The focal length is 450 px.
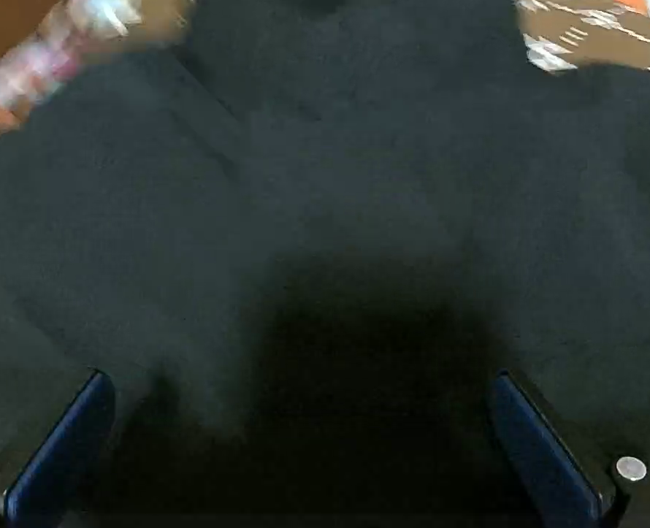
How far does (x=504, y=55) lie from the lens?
21.0cm

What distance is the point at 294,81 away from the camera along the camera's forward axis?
0.232m

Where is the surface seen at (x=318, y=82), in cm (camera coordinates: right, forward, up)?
(-0.3, 23.0, 9.8)

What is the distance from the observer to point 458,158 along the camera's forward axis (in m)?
0.186

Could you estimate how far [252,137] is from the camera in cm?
22.1

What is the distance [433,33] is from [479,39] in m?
0.027

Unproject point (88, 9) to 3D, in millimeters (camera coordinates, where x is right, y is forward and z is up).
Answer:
(-420, 622, 451)

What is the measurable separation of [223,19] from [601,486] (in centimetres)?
28.3

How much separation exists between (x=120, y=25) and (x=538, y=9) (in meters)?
0.535

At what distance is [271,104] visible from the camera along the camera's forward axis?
0.761ft

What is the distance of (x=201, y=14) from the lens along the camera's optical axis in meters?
0.242

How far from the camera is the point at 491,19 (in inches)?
8.47

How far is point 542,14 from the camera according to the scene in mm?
277

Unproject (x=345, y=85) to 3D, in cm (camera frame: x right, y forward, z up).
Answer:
(1.1, 22.7, 9.5)

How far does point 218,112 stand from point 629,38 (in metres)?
0.283

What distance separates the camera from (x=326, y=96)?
0.228 meters
